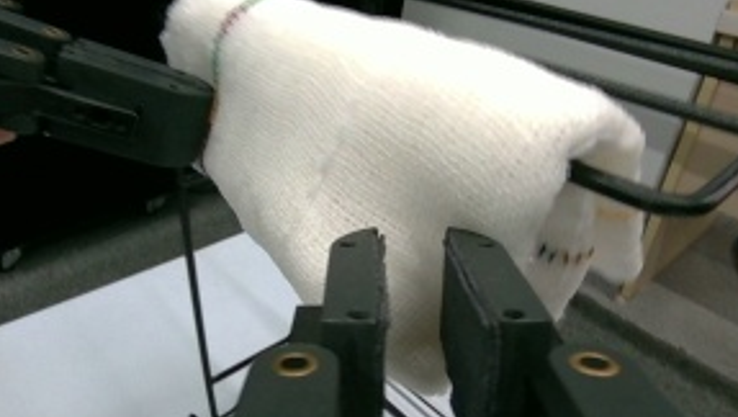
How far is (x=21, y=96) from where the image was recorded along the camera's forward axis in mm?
135

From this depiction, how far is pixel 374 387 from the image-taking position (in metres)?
0.073

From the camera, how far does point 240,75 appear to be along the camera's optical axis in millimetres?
158

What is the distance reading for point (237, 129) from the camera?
0.160 metres

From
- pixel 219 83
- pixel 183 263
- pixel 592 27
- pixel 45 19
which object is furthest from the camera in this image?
pixel 45 19

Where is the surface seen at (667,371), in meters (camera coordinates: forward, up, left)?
(1.240, -0.368, -0.672)

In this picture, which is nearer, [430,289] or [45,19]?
[430,289]

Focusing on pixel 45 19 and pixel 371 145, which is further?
pixel 45 19

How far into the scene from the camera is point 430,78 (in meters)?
0.125

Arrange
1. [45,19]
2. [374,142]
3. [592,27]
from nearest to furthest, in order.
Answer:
[374,142] < [592,27] < [45,19]

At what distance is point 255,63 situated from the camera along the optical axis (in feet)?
0.503

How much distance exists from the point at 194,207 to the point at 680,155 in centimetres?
132.5

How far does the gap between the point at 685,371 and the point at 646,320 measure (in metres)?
0.169

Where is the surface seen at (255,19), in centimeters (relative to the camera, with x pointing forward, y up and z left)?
(15.7, 5.2, 3.1)

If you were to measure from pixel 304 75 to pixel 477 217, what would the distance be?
0.061 m

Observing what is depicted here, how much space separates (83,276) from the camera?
141.8 cm

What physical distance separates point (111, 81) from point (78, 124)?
1.5 cm

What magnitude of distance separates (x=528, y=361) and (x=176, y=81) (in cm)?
12.5

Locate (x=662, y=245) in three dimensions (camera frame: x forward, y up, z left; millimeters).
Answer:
(1432, -96, -752)

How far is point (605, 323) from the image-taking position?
53.74 inches

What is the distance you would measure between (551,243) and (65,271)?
1.556 m

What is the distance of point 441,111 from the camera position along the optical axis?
120 millimetres
